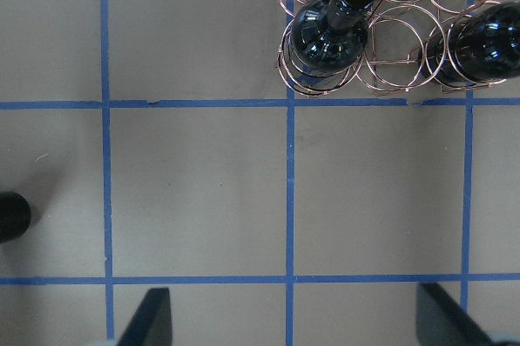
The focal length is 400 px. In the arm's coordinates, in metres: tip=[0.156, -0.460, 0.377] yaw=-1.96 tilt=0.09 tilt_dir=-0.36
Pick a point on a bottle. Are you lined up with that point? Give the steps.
Bottle: pixel (329, 28)
Going straight down, the gripper lands at: (271, 189)
Offset right in the image ≈ 0.048 m
Offset up in the image ≈ 0.158 m
Image right, in the arm's axes = (cos(yaw), sin(yaw)) = (cos(-1.96), sin(-1.96)) = (-0.379, -0.925)
Image up, in the arm's axes = (-sin(yaw), cos(yaw)) = (0.925, -0.379)
Move = offset right × image right + offset up × image up = 0.048 × (-0.379, -0.925) + 0.158 × (0.925, -0.379) = (0.128, -0.104) m
New position = tip + move = (0.156, -0.460) + (0.128, -0.104) = (0.284, -0.564) m
Length of the move = √(0.128² + (-0.104)²) = 0.165 m
Lined up (within 0.02 m)? 0.165 ≥ 0.02, so no
